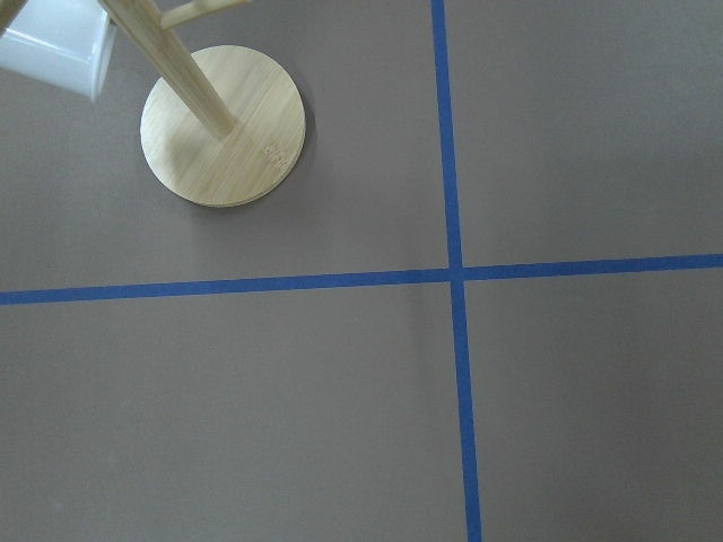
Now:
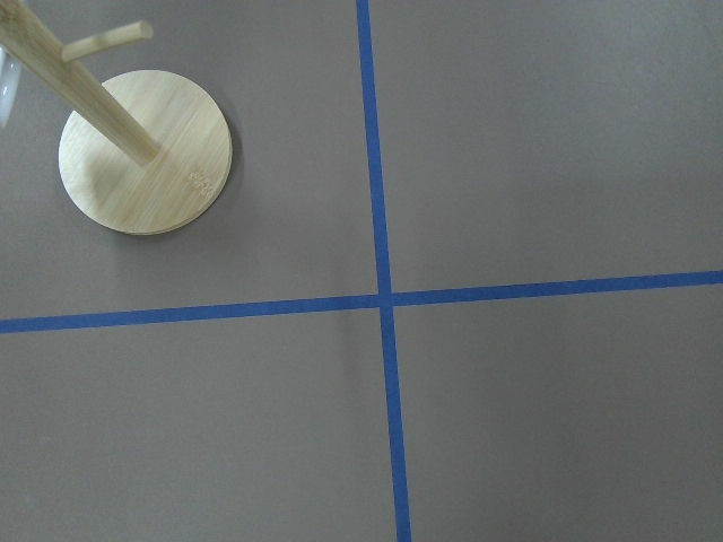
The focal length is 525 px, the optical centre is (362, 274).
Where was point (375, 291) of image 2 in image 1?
[446, 265]
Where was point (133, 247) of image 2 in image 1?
[210, 219]
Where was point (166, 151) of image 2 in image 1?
[242, 125]
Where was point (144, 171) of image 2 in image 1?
[221, 144]
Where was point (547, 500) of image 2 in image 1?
[620, 480]
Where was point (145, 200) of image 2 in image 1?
[222, 173]
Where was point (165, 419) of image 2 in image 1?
[239, 385]
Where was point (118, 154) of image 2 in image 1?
[197, 127]
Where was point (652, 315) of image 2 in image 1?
out of view
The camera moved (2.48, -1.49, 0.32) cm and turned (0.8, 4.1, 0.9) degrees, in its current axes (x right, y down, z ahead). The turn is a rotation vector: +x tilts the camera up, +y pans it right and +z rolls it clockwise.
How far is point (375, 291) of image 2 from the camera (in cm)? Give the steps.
Match in image 1: (446, 265)
Lens distortion: small
Without the rotation = (446, 265) rotated by (-0.8, -4.1, -0.9) degrees = (408, 271)
Parallax in x = 408 − 375 = 33 px
Pixels from centre = 408 − 362 = 46 px
Depth = (focal length × move right − pixels from centre × move ahead) ÷ parallax = (525 × 2.48 − 46 × 0.32) ÷ 33 = (1302 − 14.72) ÷ 33 = 1287.28 ÷ 33 = 39.0 cm
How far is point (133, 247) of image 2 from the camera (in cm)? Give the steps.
Match in image 1: (210, 219)
Lens distortion: small
Without the rotation = (210, 219) rotated by (-0.8, -4.1, -0.9) degrees = (168, 228)
Parallax in x = 168 − 133 = 35 px
Pixels from centre = 168 − 362 = -194 px
Depth = (focal length × move right − pixels from centre × move ahead) ÷ parallax = (525 × 2.48 − (-194) × 0.32) ÷ 35 = (1302 − (-62.08)) ÷ 35 = 1364.08 ÷ 35 = 39.0 cm
